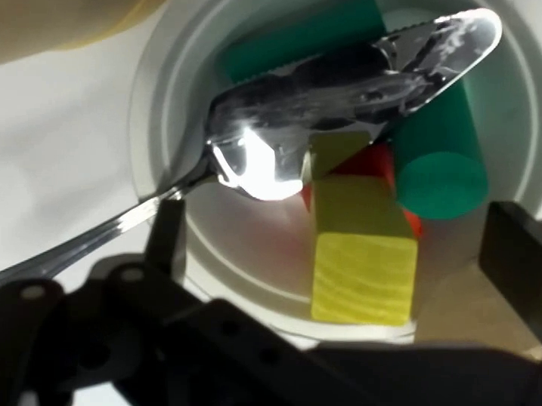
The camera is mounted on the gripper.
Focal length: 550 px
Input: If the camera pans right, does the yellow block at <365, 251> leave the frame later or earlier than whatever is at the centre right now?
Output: Later.
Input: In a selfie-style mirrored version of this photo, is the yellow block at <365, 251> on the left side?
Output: Yes.
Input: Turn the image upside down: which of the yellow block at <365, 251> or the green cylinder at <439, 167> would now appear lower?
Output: The green cylinder.
